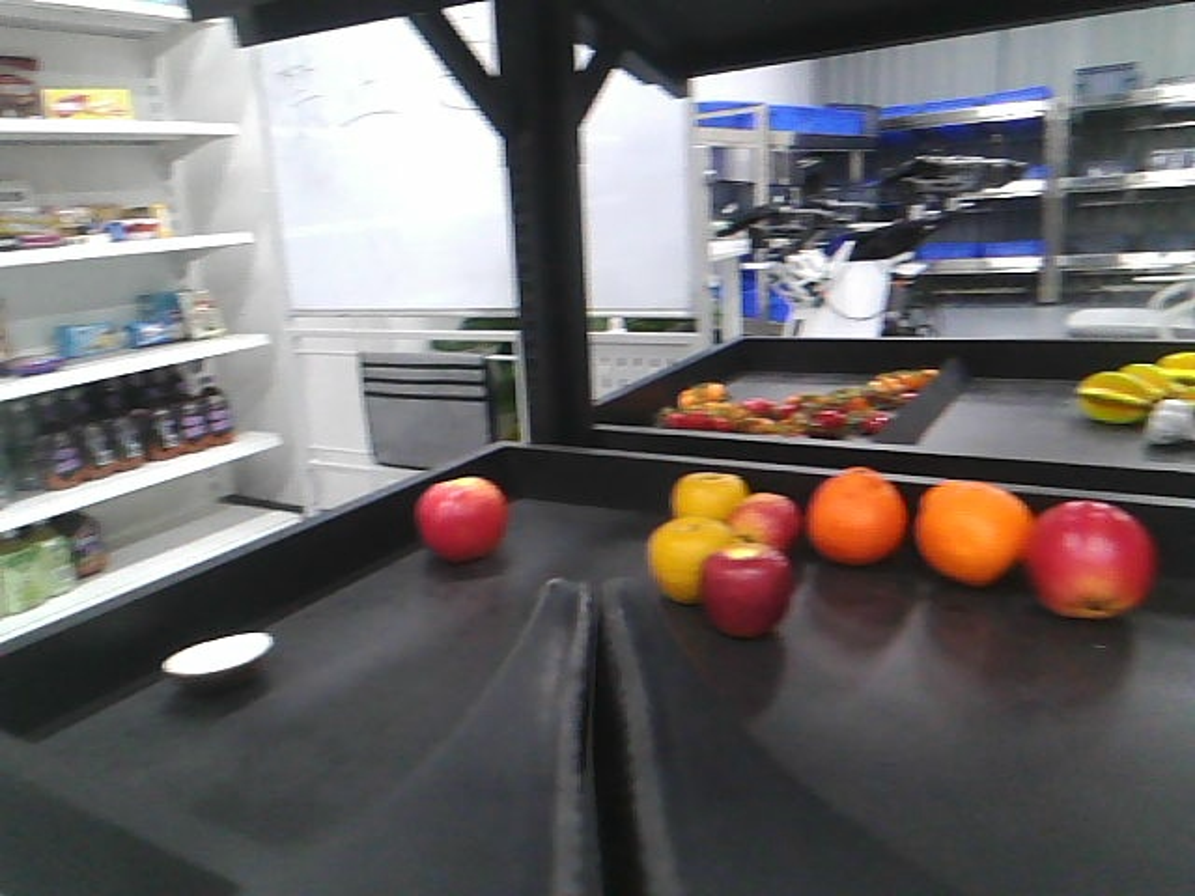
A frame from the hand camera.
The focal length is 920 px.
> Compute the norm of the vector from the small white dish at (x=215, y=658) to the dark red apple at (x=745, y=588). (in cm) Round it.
Looks like 44 cm.
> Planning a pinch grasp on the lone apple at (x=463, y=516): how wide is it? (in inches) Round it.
Looks like 4 in.
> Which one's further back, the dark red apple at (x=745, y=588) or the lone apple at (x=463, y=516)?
It's the lone apple.
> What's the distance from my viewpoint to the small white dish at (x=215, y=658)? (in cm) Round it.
It's 76 cm away.
